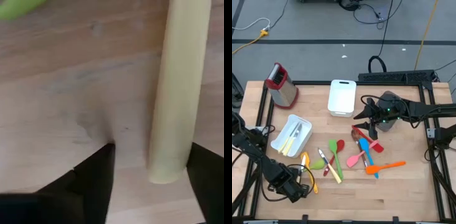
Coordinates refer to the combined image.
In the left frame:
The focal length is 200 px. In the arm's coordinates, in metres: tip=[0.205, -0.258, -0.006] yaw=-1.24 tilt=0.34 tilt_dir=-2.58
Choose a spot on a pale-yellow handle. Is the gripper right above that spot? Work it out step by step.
Pale-yellow handle: pixel (177, 93)
Where the gripper would land: (147, 149)
Gap right in the picture ~ 0.011 m
Gap up in the picture ~ 0.038 m
Picture right, in the arm's axes = (cos(yaw), sin(yaw)) = (cos(-1.24), sin(-1.24)) = (0.325, -0.946)
Picture up, in the arm's axes = (-sin(yaw), cos(yaw)) = (0.946, 0.325)
Move = gap right * picture right + gap up * picture up = 0.011 * (0.325, -0.946) + 0.038 * (0.946, 0.325) = (0.040, 0.002) m
New position = tip + move = (0.205, -0.258) + (0.040, 0.002) = (0.245, -0.256) m
Distance to move = sqrt(0.040**2 + 0.002**2) = 0.040 m
Lined up (within 0.02 m)? 0.040 >= 0.02, so no
